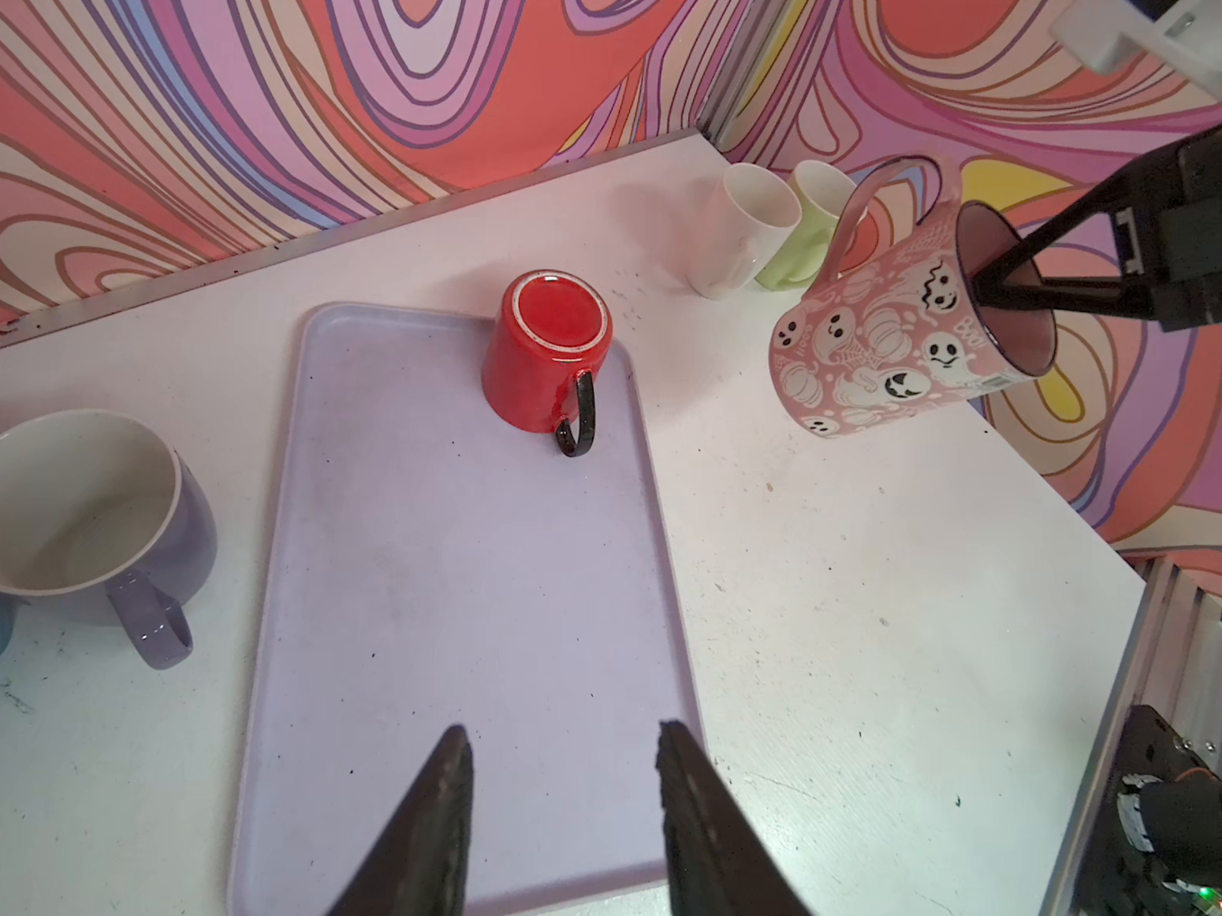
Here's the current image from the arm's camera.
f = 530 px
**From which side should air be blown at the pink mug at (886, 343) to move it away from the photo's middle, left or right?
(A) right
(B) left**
B

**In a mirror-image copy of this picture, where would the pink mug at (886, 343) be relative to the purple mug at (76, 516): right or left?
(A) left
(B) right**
A

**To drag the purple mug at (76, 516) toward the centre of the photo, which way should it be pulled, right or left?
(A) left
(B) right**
B

